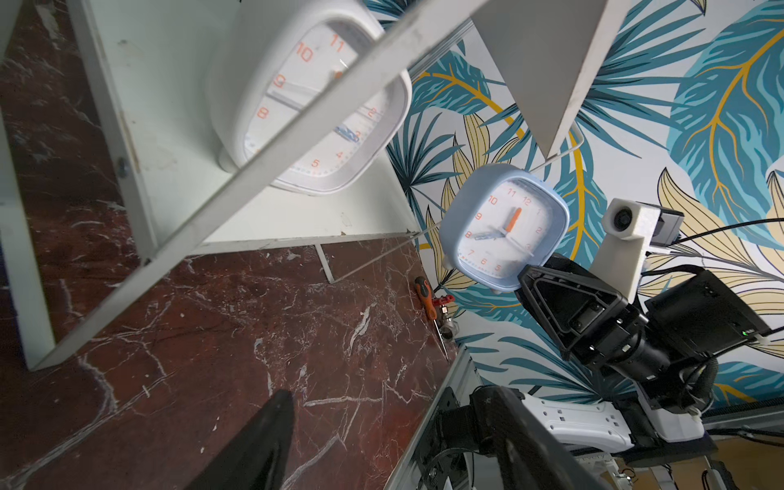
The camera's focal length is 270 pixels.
Query: Next: the orange screwdriver at (x=423, y=288) or the clock at (x=504, y=223), which is closer to the camera? Answer in a sentence.
Result: Comparing how far the orange screwdriver at (x=423, y=288) and the clock at (x=504, y=223) are from the camera, the nearer is the clock.
Query: will need to grip the clock at (x=504, y=223), how wide is it
Measure in m. Answer in a sentence.
Result: The span of the clock at (x=504, y=223) from edge to edge is 0.094 metres.
Query: How much distance lies between the orange screwdriver at (x=423, y=288) and the clock at (x=504, y=223), point to point, in m? Answer in a sentence.
Result: The direct distance between the orange screwdriver at (x=423, y=288) and the clock at (x=504, y=223) works out to 0.444 metres.
